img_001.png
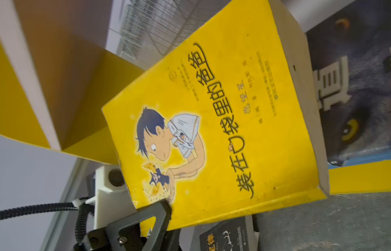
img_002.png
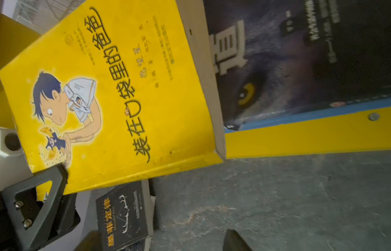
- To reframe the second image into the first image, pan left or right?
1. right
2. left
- 2
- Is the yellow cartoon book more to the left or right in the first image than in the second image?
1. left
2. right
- 2
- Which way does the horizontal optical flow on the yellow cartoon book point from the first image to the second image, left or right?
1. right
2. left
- 2
